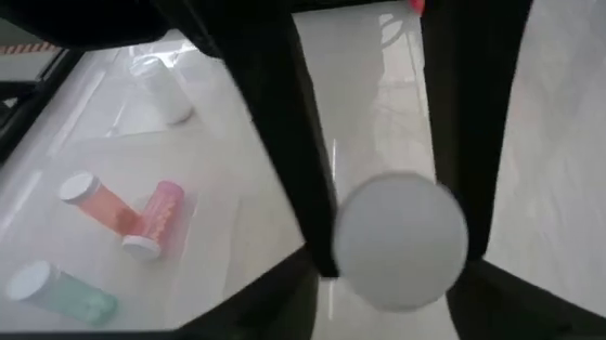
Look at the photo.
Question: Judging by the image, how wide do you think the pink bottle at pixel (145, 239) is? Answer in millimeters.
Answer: I'd estimate 24 mm.

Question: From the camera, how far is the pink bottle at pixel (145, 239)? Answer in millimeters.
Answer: Close to 263 mm.

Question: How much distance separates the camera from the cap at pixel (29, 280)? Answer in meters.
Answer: Roughly 0.21 m from the viewpoint.

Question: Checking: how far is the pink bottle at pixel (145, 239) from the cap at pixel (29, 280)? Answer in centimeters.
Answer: The distance is about 7 cm.

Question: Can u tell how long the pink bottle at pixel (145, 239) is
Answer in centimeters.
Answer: Roughly 7 cm.

